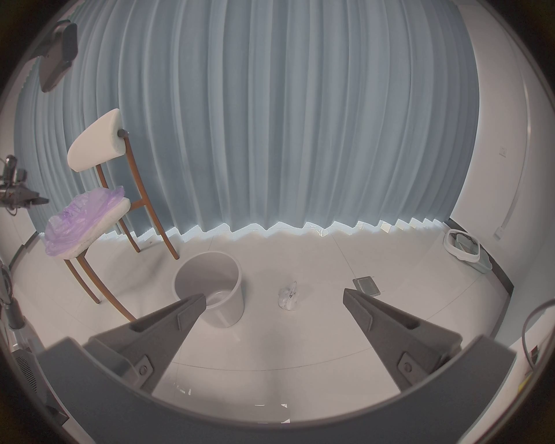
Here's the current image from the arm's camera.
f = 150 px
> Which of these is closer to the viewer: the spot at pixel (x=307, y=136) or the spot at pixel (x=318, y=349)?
spot at pixel (x=318, y=349)
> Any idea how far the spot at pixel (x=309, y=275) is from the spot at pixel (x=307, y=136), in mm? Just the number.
686
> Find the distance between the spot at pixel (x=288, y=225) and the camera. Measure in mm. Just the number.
1055
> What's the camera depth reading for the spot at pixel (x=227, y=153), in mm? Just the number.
670
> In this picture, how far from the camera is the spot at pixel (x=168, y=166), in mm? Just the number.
692
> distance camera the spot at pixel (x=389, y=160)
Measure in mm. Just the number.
752
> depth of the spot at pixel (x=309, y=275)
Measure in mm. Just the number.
708
